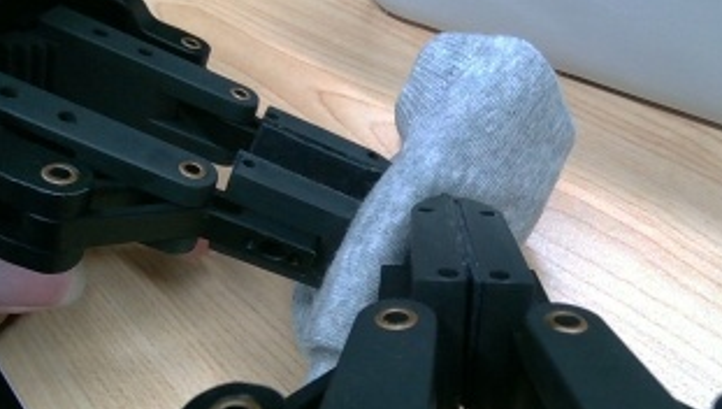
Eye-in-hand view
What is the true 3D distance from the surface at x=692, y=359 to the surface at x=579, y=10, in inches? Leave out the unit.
4.5

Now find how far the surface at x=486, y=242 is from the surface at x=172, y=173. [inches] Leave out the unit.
2.5

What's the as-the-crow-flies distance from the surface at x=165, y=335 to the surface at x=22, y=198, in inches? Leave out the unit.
2.9

